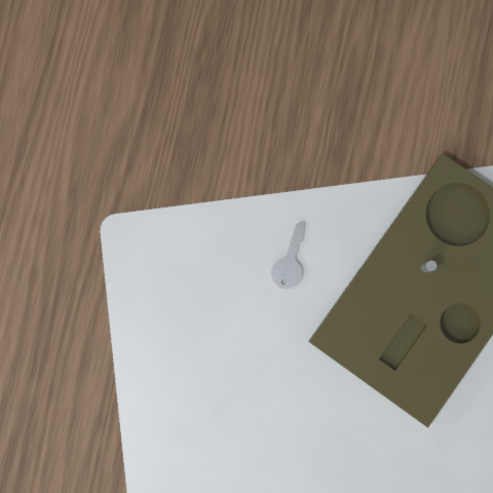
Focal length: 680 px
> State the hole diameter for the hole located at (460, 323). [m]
0.03
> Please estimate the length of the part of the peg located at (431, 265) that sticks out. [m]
0.02
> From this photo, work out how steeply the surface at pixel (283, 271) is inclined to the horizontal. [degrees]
0
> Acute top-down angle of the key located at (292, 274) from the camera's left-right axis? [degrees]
63
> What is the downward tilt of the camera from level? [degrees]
84
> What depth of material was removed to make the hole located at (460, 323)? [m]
0.01
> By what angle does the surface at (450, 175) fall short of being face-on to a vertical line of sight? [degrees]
0
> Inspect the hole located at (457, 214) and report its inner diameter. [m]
0.05
